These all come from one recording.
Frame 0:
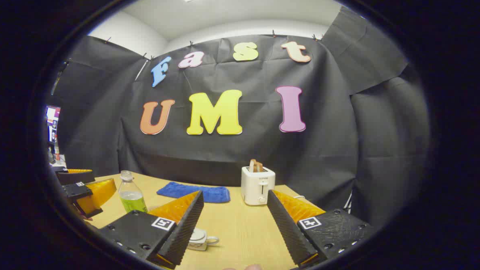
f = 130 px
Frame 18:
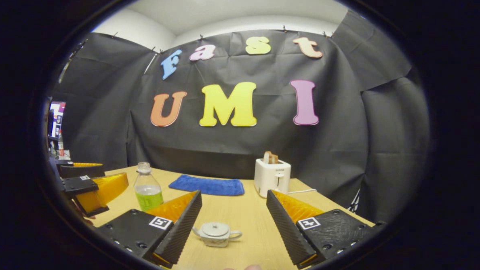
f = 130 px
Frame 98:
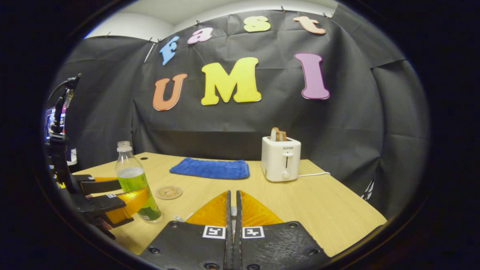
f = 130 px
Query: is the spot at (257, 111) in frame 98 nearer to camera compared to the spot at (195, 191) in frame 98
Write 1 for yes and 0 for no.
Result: 0
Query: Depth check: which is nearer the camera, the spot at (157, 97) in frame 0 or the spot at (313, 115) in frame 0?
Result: Going with the spot at (313, 115) in frame 0.
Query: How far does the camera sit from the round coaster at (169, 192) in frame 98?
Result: Roughly 32.5cm.
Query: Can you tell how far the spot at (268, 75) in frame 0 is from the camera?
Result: About 77.2cm.
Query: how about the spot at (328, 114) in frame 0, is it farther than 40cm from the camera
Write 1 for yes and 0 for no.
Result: 1
